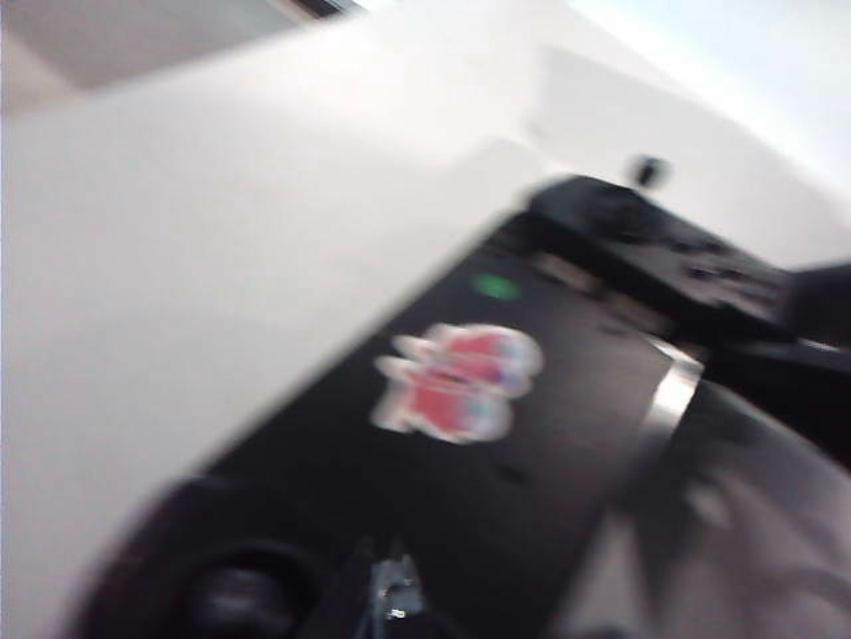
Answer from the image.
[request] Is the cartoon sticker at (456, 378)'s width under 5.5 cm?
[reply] Yes.
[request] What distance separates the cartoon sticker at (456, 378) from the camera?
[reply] Roughly 16.0 cm.
